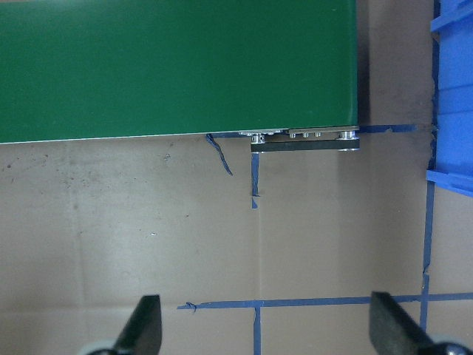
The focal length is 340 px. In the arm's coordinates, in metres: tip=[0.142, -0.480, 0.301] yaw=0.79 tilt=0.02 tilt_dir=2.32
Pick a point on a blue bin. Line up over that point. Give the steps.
Blue bin: at (452, 174)
Going straight down, the gripper lands at: (247, 204)
Error right in the image ~ 0.241 m
Error up in the image ~ 0.041 m
Image right, in the arm's axes = (cos(yaw), sin(yaw)) = (cos(0.79), sin(0.79)) = (0.704, 0.710)
Image up, in the arm's axes = (-sin(yaw), cos(yaw)) = (-0.710, 0.704)
Move = error right * image right + error up * image up = 0.241 * (0.704, 0.710) + 0.041 * (-0.710, 0.704) = (0.141, 0.200) m
New position = tip + move = (0.142, -0.480) + (0.141, 0.200) = (0.283, -0.280) m
Length of the move = sqrt(0.141**2 + 0.200**2) = 0.245 m
Lined up before the move (within 0.02 m)? 0.245 >= 0.02, so no
